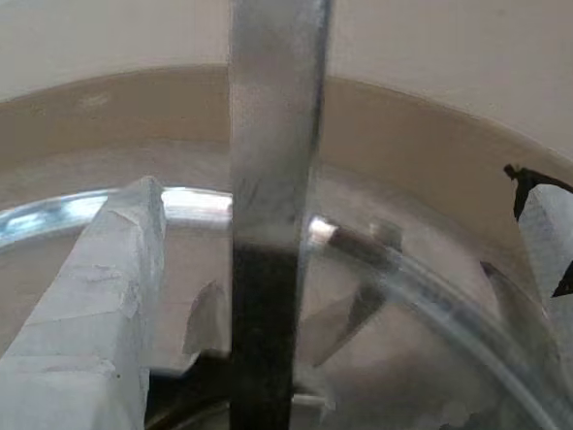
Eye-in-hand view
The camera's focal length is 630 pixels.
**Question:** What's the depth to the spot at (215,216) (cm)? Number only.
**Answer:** 15.9

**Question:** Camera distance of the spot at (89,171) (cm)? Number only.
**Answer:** 17.0

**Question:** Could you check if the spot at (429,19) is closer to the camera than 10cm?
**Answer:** no

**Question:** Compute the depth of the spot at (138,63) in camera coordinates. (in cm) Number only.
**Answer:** 19.4

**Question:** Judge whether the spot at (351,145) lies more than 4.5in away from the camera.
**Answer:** yes

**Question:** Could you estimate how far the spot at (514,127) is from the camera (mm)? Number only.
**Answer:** 168

